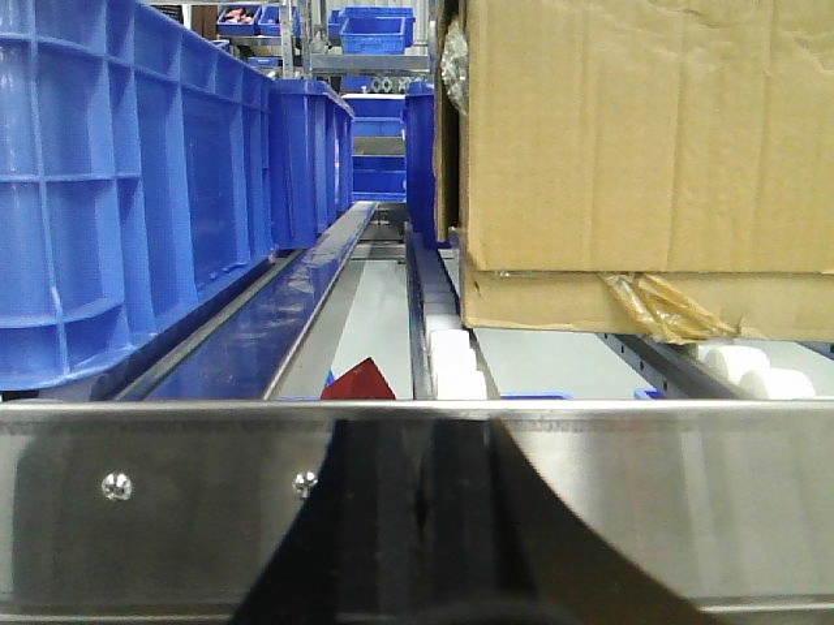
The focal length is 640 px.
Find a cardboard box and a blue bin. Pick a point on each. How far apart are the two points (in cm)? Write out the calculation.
Cardboard box: at (653, 136), depth ≈ 31.3 cm
Blue bin: at (302, 113), depth ≈ 66.9 cm
Gap across the image ≈ 25.7 cm
Depth gap = 66.9 - 31.3 = 35.6 cm
Distance = √(gap across the image² + depth gap²) = √(25.7² + 35.6²) = 43.9 cm
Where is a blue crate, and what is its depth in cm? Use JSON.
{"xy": [132, 198], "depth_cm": 30.3}
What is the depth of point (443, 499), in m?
0.086
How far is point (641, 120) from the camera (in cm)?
31.2
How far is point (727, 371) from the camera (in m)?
0.337
